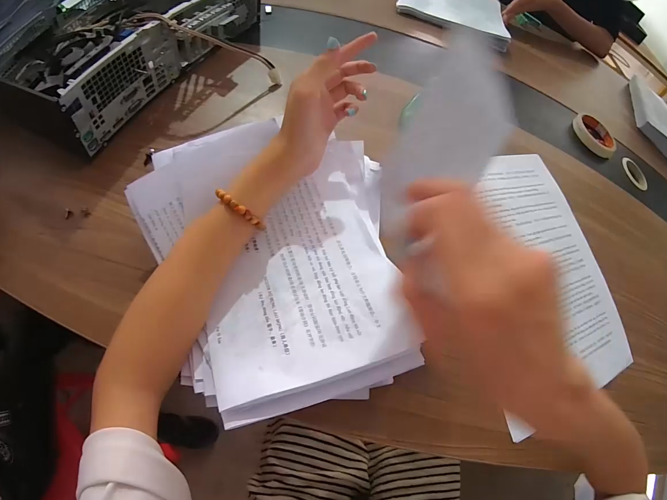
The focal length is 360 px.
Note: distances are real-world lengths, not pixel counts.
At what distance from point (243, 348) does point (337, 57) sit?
233 mm

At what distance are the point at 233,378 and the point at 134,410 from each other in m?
0.073

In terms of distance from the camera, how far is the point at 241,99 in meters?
0.392

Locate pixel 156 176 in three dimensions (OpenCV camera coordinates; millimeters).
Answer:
(-146, -64, 265)

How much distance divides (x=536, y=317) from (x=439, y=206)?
6.2cm

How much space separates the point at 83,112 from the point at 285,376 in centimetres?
32.6

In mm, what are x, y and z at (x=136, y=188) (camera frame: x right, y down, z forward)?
(-160, -54, 256)

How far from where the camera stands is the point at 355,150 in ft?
1.106

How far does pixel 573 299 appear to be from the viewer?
1.063ft

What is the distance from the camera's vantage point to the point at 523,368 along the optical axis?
0.413 ft

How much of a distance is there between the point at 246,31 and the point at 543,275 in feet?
1.681

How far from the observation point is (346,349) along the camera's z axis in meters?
0.234

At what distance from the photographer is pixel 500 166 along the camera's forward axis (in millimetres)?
391

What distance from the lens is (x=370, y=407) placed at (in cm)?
26.3

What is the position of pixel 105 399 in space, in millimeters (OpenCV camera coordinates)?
(-154, 94, 186)

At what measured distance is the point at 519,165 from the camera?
0.399 m

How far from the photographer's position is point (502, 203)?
364 mm
